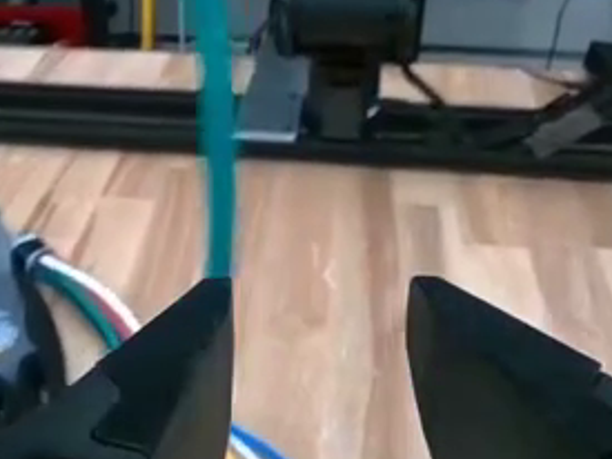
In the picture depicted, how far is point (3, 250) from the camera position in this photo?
458mm

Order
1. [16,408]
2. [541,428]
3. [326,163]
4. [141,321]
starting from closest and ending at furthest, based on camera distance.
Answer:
[541,428] → [16,408] → [141,321] → [326,163]

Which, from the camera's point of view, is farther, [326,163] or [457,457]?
[326,163]

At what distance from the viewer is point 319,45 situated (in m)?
0.516

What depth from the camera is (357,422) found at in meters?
0.392

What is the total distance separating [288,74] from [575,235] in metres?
0.279

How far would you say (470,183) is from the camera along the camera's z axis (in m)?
0.567

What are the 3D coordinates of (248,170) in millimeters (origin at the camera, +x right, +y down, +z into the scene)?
(-47, -47, 570)

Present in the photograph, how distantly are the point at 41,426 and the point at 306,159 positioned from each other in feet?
1.714

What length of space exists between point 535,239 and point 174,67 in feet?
1.223

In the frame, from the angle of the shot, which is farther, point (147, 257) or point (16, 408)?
point (147, 257)

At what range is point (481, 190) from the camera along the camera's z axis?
55.9 cm

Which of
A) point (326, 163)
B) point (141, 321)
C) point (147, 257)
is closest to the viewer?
point (141, 321)

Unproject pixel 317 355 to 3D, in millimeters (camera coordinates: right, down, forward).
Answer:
(5, 73, 426)

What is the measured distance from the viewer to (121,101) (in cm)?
61.6

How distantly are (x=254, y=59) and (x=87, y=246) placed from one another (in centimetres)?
27.3

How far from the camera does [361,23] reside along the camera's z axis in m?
0.492

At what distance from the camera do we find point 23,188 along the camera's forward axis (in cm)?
54.0

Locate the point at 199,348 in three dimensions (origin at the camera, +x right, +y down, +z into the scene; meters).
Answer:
(-0.012, 0.013, 0.077)

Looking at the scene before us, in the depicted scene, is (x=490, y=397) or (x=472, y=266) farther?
(x=472, y=266)

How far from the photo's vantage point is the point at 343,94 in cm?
54.7

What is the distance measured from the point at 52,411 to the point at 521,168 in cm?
54.5

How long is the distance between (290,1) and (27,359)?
0.291 metres
